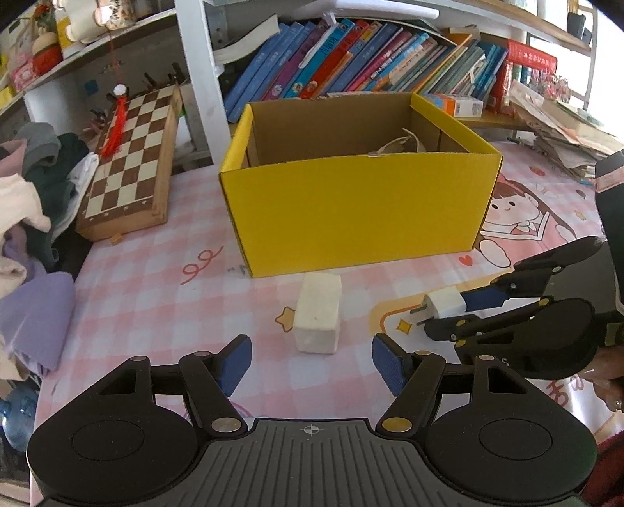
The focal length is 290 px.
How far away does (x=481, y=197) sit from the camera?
0.234 m

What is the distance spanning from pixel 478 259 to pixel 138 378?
31.5cm

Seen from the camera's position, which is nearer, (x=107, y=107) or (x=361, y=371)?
(x=361, y=371)

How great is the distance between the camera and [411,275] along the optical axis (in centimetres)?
27.2

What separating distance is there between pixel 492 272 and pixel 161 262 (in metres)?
0.373

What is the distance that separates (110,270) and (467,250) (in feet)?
1.417

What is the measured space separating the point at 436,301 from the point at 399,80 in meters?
0.500

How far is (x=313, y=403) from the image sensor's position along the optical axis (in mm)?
198

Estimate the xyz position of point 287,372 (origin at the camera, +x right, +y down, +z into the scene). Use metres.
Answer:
(-0.020, 0.080, 0.217)

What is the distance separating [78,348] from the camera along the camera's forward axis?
23.3 centimetres

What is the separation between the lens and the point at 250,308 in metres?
0.261

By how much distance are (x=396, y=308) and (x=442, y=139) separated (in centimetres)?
20.9

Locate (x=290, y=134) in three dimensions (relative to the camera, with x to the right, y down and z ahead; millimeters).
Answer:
(-32, -190, 381)

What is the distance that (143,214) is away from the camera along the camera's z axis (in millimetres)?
330

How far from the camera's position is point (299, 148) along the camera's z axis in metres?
0.399

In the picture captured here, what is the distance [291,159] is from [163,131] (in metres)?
0.205

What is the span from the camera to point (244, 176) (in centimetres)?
20.2

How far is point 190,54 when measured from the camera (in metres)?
0.325

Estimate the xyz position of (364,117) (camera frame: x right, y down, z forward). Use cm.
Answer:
(7.3, -21.5, 36.7)

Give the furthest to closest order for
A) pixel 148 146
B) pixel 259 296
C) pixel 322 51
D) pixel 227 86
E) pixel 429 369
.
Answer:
pixel 227 86 > pixel 322 51 > pixel 148 146 > pixel 259 296 > pixel 429 369

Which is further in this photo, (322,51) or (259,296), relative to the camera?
(322,51)

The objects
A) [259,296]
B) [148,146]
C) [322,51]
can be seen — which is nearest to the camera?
[259,296]

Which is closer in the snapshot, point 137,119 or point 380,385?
point 380,385
